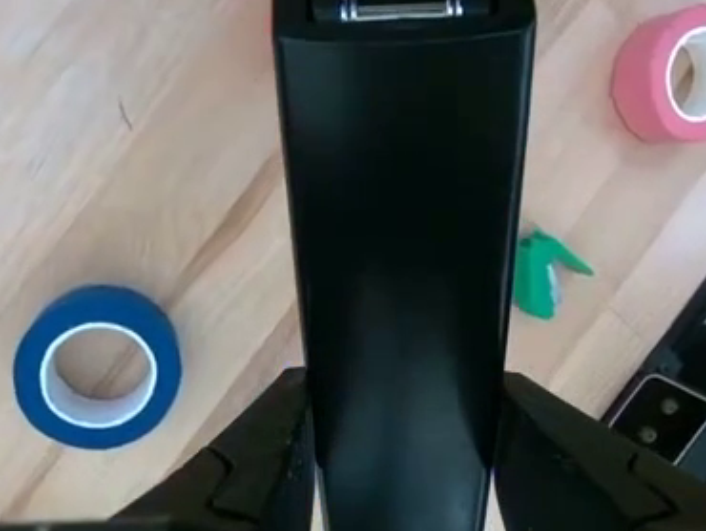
To slide the blue tape roll at pixel 88,423 horizontally in the image until it touches the pink roll at pixel 703,29, which way does the blue tape roll at pixel 88,423 move, right or left? Right.
If the pink roll at pixel 703,29's image x-coordinate (increasing rightward) were mistakenly reported using the blue tape roll at pixel 88,423's, would the value be too small or too large? Too small.
